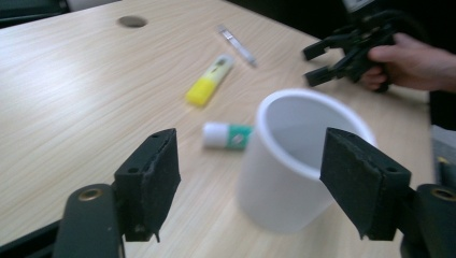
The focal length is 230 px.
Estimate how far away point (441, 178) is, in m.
1.243
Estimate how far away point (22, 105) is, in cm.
25.4
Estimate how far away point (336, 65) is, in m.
0.342
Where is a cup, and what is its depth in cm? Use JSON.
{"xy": [284, 196], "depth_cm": 16.6}
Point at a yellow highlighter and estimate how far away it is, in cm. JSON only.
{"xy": [201, 90], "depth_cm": 30.0}
